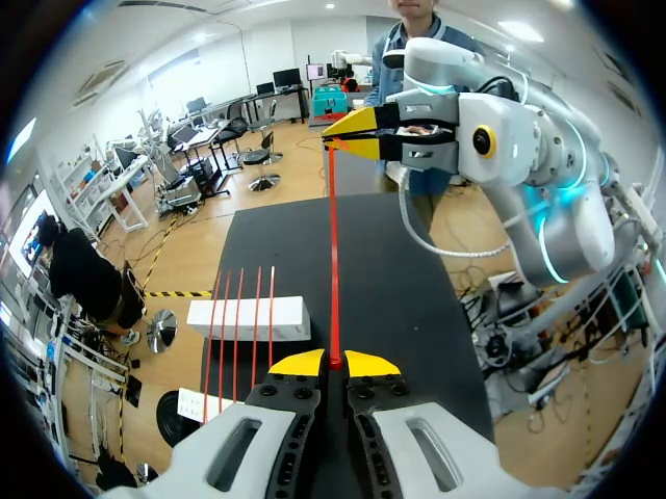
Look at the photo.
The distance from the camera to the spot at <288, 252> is 0.66 meters.
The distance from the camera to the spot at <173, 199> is 2.05 meters.
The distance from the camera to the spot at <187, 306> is 1.41 meters.
